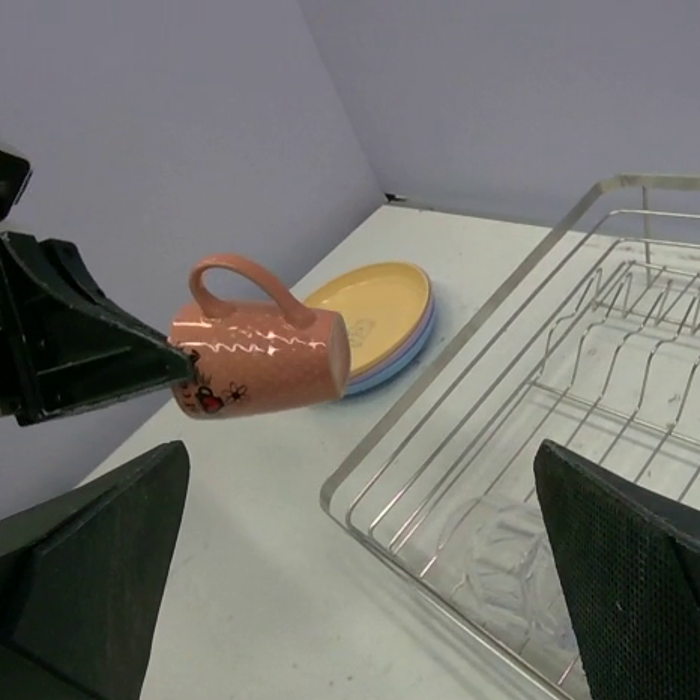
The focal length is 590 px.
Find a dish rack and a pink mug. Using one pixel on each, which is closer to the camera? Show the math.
Dish rack: at (655, 352), depth ≈ 51.6 cm
Pink mug: at (268, 356), depth ≈ 30.7 cm
Compare the depths: 30.7 < 51.6
Closer to the camera: pink mug
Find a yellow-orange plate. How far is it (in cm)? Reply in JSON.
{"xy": [382, 299], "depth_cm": 70.4}
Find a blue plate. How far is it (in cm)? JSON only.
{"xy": [398, 367], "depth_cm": 61.7}
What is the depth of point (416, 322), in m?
0.606
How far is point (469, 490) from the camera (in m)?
0.500
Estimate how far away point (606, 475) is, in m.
0.115
